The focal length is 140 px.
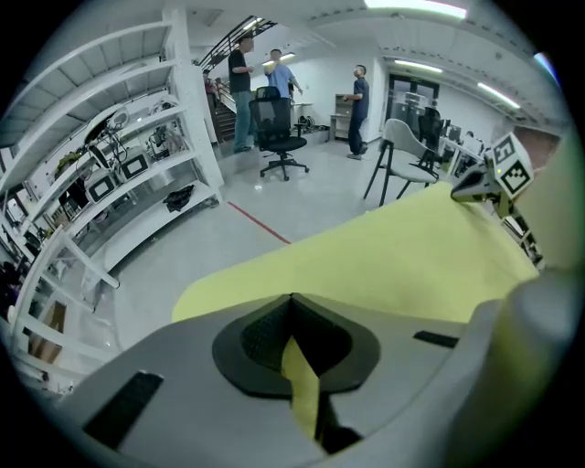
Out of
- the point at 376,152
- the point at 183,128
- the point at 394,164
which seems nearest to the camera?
the point at 394,164

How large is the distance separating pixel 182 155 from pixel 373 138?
4.72 m

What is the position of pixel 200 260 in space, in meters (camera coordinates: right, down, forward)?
(-0.671, 0.228, 0.918)

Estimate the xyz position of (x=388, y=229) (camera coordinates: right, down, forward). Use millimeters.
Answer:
(120, 0, 145)

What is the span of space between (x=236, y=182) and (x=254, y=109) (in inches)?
38.46

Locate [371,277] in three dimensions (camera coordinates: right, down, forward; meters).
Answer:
(0.072, 0.042, 0.108)

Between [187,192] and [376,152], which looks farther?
[376,152]

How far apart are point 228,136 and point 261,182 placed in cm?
286.5

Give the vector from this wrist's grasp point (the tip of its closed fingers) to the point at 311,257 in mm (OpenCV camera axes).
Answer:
(12, -27, 17)

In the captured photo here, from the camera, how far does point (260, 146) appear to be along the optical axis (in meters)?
1.53

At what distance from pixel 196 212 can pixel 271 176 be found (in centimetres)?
103.9

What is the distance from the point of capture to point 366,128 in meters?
2.74

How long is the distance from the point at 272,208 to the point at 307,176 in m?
0.76

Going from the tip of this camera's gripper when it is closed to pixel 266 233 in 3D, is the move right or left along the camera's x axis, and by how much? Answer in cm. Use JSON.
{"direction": "left", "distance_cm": 19.2}

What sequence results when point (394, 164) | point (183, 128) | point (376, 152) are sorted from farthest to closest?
point (376, 152) > point (183, 128) > point (394, 164)

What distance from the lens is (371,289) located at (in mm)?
101

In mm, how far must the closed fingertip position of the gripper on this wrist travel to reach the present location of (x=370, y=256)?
78

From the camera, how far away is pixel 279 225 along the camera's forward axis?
1.12 metres

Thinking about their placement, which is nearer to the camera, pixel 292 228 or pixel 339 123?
pixel 292 228

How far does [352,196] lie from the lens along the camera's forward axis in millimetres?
1352

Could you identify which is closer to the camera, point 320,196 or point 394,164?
point 394,164

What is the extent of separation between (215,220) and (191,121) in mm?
1155

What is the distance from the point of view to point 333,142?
3.20 m

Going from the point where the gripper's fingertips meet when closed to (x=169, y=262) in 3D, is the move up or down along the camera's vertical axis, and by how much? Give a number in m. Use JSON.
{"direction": "down", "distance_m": 0.218}

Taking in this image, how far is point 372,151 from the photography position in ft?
8.67

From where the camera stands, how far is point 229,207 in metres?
1.35

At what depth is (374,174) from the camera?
1074 millimetres
